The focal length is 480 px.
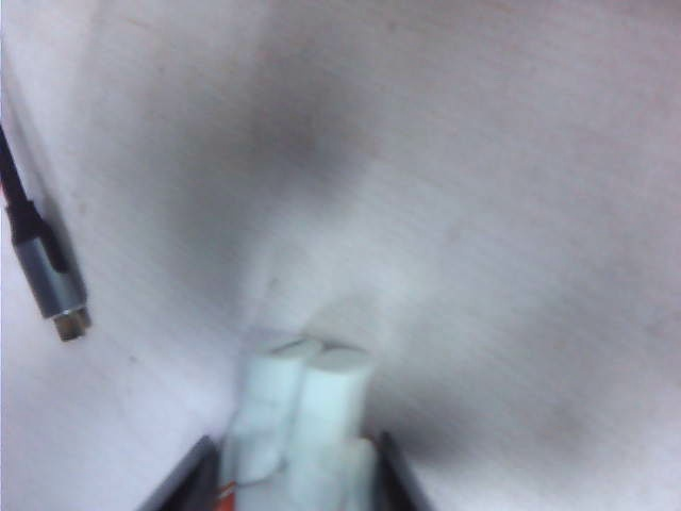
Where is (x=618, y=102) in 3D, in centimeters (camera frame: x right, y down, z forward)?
(4.5, -2.5, 8.0)

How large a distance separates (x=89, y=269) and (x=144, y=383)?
0.105ft

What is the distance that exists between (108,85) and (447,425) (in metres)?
0.11

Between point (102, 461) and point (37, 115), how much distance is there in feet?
0.30

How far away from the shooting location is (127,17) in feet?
0.36

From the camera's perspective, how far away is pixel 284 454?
0.10 m

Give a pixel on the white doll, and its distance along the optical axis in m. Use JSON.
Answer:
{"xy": [309, 405], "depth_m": 0.098}

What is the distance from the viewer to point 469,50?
0.282 ft

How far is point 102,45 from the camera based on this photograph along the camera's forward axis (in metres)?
0.11

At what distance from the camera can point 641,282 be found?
83 mm

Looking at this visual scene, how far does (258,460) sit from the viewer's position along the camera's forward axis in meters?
0.10

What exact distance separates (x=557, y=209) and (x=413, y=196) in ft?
0.08

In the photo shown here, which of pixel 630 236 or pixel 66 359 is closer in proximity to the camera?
pixel 630 236

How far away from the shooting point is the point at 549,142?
0.276ft

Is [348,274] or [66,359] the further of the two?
[66,359]

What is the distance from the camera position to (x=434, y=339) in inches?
3.81

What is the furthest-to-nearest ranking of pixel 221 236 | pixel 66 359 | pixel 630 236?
pixel 66 359, pixel 221 236, pixel 630 236

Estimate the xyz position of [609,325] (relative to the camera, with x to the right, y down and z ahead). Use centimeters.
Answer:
(4.6, 1.3, 8.6)
